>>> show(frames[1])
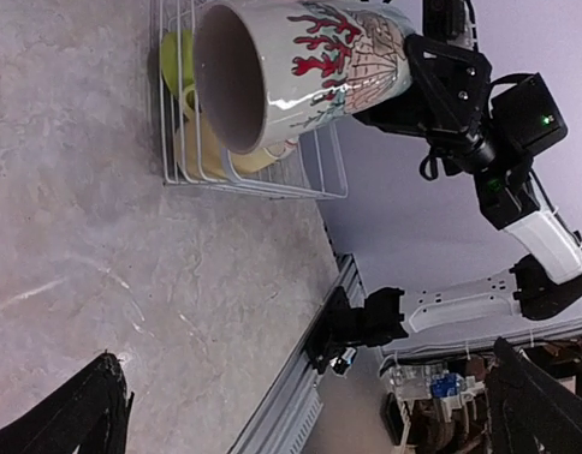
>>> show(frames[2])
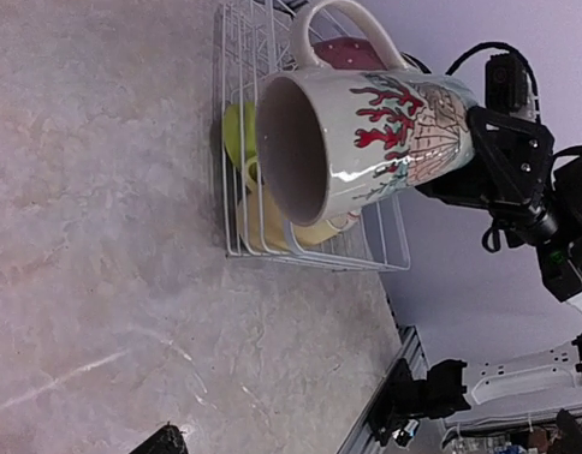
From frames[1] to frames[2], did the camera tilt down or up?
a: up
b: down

a: up

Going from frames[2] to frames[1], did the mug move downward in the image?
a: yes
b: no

b: no

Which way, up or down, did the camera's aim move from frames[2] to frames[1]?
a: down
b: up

a: down

